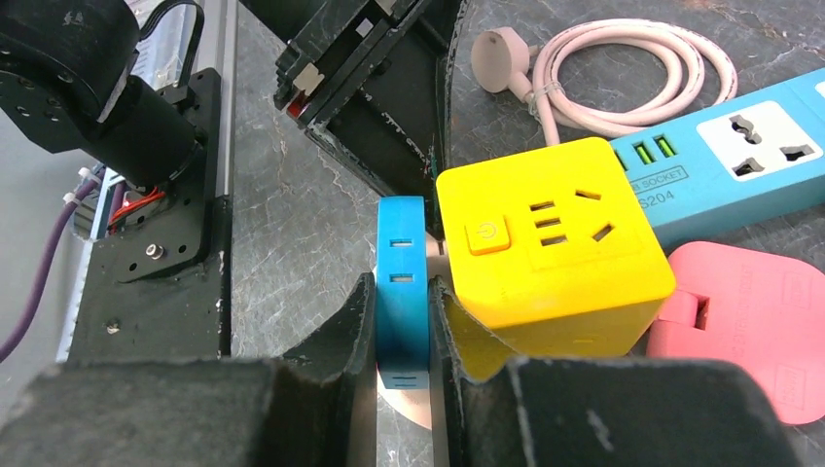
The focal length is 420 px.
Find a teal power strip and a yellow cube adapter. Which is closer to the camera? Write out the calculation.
Teal power strip: pixel (723, 165), depth: about 17.8 cm
Yellow cube adapter: pixel (565, 281), depth: about 12.3 cm
Comparison: 12.3 < 17.8
Closer: yellow cube adapter
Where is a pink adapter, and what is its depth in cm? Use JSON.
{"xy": [743, 311], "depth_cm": 16.3}
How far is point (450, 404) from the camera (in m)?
0.066
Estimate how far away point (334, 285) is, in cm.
24.4
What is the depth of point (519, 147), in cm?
25.0
